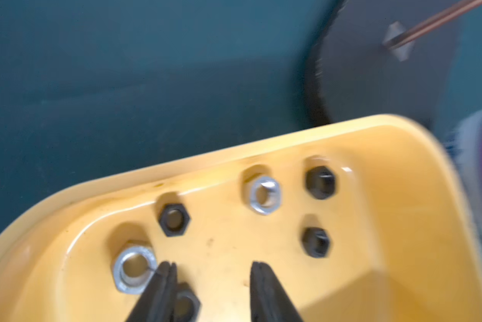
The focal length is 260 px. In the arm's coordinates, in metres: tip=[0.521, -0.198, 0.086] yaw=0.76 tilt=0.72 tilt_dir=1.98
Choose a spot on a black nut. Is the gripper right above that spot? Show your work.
Black nut: at (174, 219)
Where the gripper would land: (183, 242)
Gap right in the picture ≈ -0.006 m
Gap up in the picture ≈ 0.013 m
Picture right, in the arm's axes = (cos(yaw), sin(yaw)) = (cos(0.76), sin(0.76)) = (0.725, 0.689)
Picture up, in the arm's axes = (-sin(yaw), cos(yaw)) = (-0.689, 0.725)
Move = gap right × picture right + gap up × picture up = -0.006 × (0.725, 0.689) + 0.013 × (-0.689, 0.725) = (-0.013, 0.005) m
New position = tip + move = (0.521, -0.198) + (-0.013, 0.005) = (0.508, -0.193) m
Distance to move = √((-0.013)² + 0.005²) = 0.014 m
Lined up (within 0.02 m)? 0.014 < 0.02, so yes
